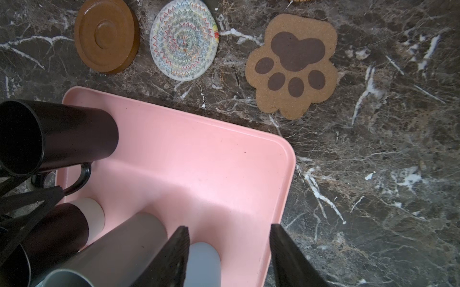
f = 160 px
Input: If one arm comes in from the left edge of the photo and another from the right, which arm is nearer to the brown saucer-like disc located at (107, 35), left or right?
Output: left
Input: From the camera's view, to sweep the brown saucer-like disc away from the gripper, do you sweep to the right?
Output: no
